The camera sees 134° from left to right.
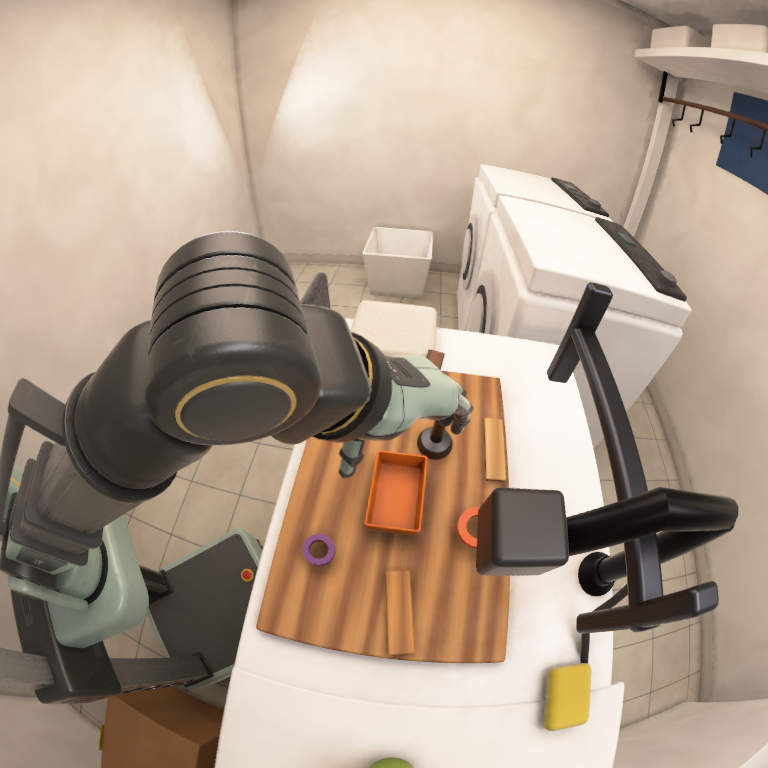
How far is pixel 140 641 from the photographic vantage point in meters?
0.873

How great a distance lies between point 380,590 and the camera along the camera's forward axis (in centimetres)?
44.9

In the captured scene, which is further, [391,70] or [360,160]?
[360,160]

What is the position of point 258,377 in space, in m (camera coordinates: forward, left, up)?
(0.099, 0.040, 0.002)

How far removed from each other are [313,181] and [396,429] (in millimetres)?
2660

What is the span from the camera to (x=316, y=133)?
191.6 centimetres

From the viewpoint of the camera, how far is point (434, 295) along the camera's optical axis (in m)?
2.477

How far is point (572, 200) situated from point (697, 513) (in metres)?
1.701

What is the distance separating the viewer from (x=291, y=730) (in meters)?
0.289

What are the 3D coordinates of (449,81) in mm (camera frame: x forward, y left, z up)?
(1515, -438, 2024)

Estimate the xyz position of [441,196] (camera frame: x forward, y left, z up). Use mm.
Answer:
(2211, -439, 1431)

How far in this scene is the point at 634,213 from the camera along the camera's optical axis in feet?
5.898

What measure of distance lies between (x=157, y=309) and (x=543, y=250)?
1005mm

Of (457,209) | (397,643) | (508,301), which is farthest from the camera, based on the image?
(457,209)

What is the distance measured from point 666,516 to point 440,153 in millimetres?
2506

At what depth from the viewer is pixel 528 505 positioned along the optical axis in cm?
24.2

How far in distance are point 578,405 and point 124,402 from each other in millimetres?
846

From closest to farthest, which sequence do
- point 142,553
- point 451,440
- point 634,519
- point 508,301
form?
1. point 634,519
2. point 451,440
3. point 508,301
4. point 142,553

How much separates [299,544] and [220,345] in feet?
1.654

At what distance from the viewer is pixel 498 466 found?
584 millimetres

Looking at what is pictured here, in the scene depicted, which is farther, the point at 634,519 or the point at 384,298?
the point at 384,298

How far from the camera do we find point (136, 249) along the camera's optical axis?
1.301 meters

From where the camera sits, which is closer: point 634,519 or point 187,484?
point 634,519
